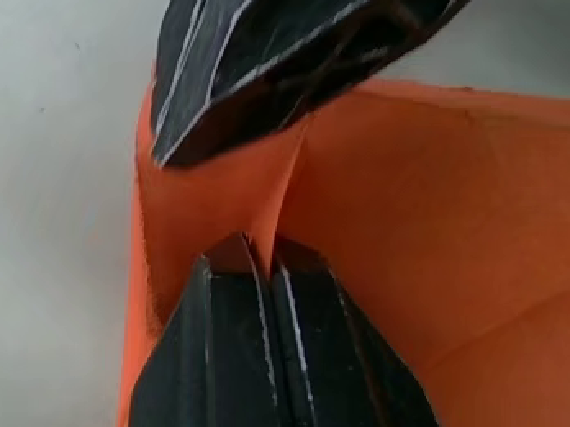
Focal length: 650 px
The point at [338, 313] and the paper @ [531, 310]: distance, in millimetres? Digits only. 41
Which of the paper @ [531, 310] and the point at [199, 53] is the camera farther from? paper @ [531, 310]
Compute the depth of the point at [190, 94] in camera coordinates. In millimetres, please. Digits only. 80
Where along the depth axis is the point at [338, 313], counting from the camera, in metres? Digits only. 0.074
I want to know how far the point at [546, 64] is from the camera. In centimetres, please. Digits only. 11.0
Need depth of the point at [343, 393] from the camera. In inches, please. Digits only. 2.5
